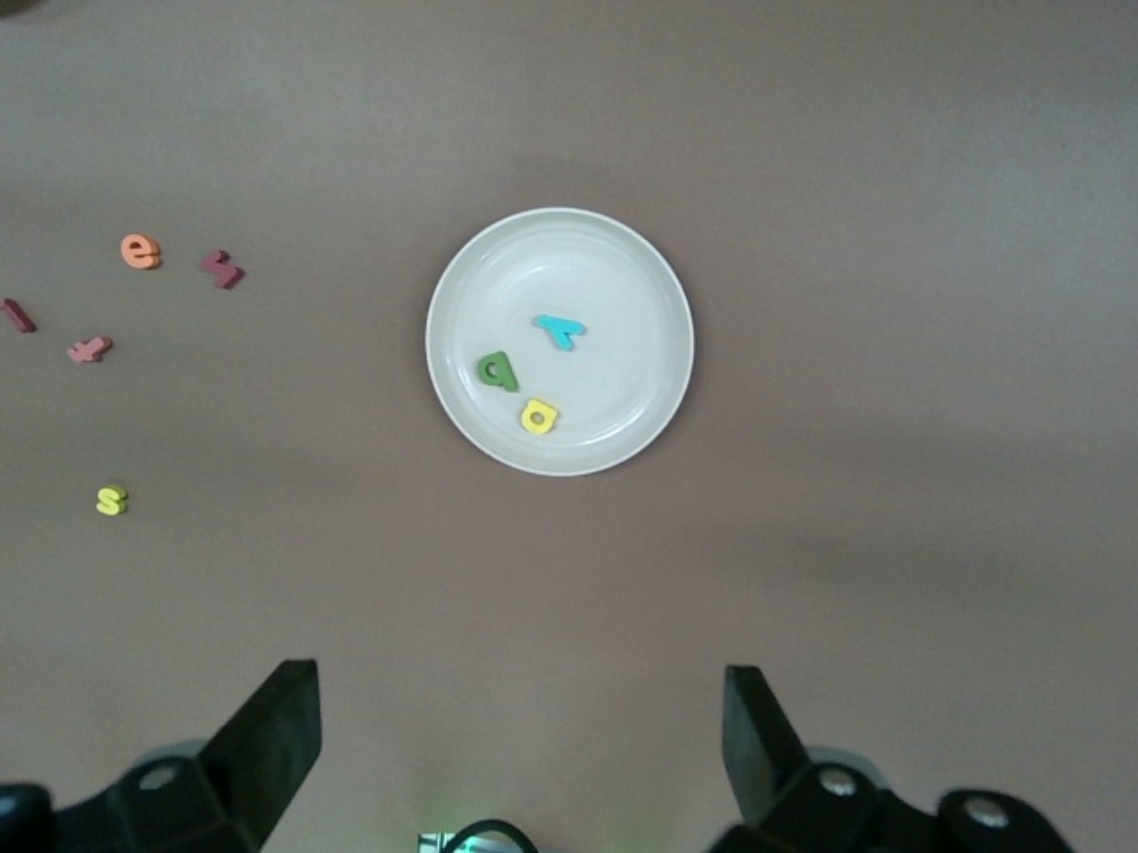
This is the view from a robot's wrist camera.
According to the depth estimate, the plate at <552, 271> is 51.3 cm from the camera.
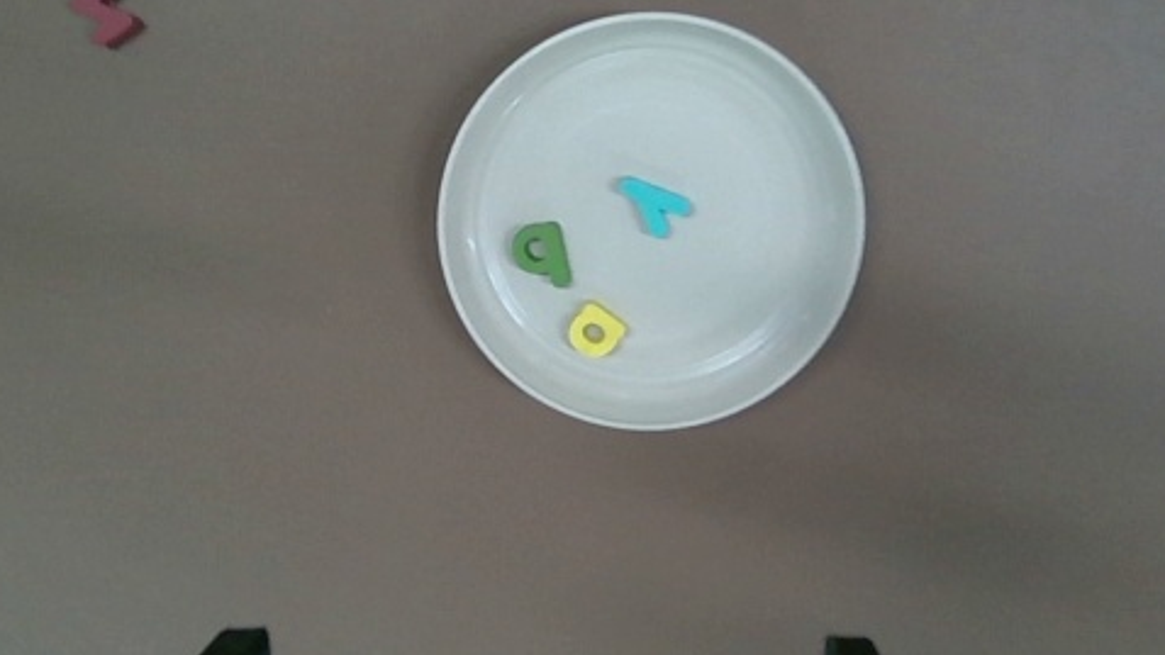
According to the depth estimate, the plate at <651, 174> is 45.1 cm from the camera.
